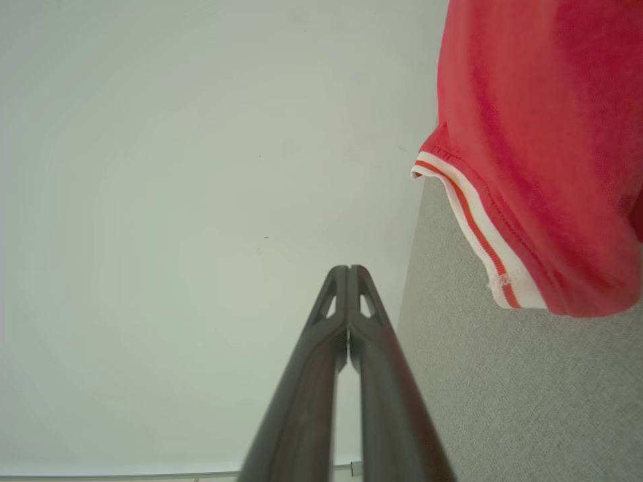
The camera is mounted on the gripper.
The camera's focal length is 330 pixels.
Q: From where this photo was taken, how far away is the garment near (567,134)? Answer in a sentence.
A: The depth is 8.4 cm.
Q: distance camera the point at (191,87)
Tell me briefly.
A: About 50.1 cm.
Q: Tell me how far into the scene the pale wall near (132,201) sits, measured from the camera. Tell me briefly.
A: Roughly 59.4 cm from the viewpoint.
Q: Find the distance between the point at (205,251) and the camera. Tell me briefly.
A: About 65.0 cm.
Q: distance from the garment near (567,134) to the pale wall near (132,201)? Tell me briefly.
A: approx 64.3 cm
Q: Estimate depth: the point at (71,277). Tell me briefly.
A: Close to 67.1 cm.
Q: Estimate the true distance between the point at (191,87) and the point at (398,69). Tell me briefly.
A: Roughly 30.8 cm in a straight line.
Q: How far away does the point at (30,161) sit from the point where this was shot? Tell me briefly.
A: 55.2 cm from the camera.
